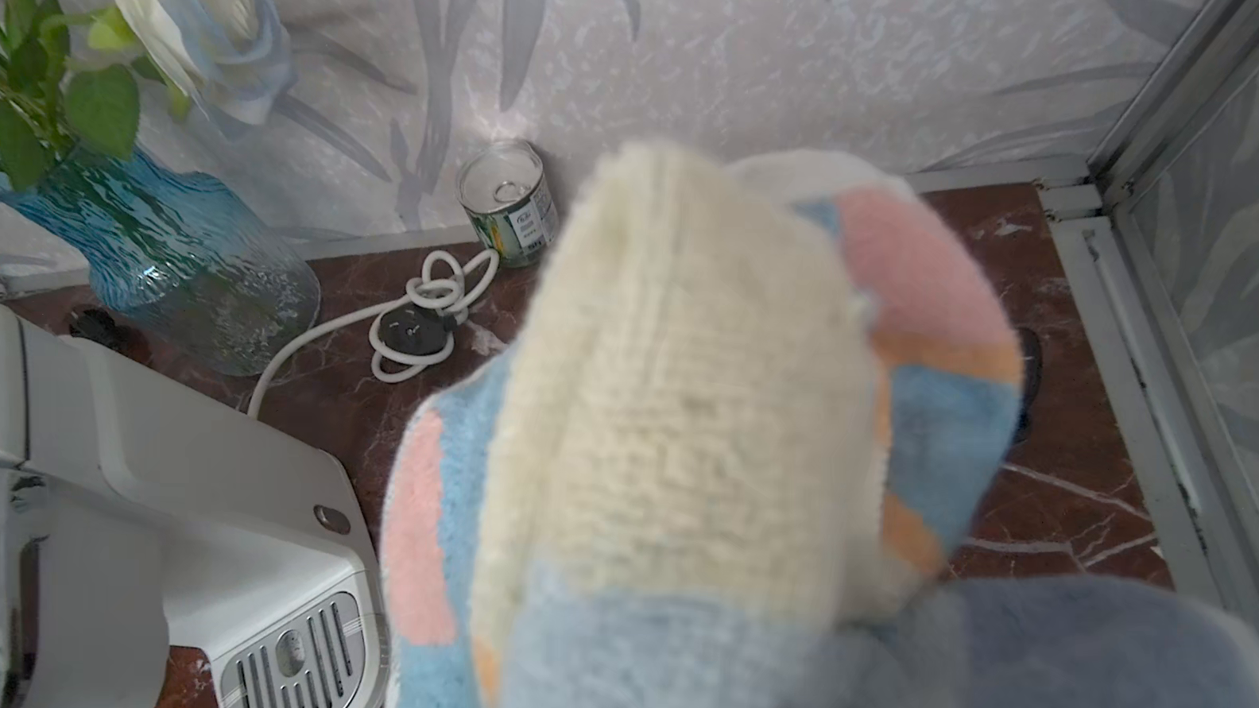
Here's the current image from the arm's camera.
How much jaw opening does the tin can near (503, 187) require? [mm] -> Approximately 67 millimeters
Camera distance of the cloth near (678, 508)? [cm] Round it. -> Approximately 4 centimeters
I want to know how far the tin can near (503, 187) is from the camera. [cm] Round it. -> Approximately 44 centimeters
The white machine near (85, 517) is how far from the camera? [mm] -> Approximately 223 millimeters
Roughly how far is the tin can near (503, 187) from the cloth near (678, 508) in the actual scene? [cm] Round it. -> Approximately 44 centimeters
